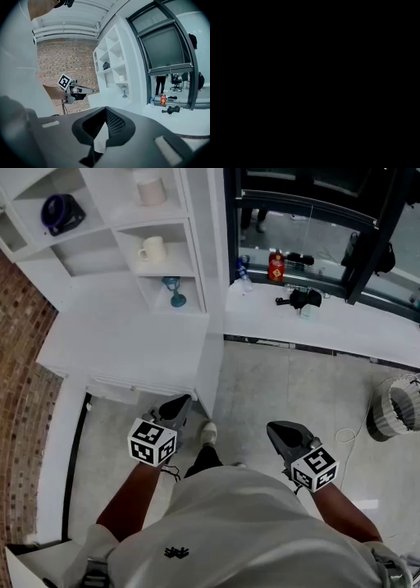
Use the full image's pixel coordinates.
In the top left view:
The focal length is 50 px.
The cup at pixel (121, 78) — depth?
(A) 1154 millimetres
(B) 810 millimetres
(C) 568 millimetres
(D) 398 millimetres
B

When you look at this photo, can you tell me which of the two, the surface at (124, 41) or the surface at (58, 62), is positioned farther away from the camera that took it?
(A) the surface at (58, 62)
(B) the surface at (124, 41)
A

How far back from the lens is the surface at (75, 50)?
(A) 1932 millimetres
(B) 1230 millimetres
B

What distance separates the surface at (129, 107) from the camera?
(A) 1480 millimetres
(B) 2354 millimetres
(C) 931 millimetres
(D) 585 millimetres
D

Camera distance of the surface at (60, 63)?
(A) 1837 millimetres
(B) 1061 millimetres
B

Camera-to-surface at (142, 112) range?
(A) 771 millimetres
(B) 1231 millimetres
A

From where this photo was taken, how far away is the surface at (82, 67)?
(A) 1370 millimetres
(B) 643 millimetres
A

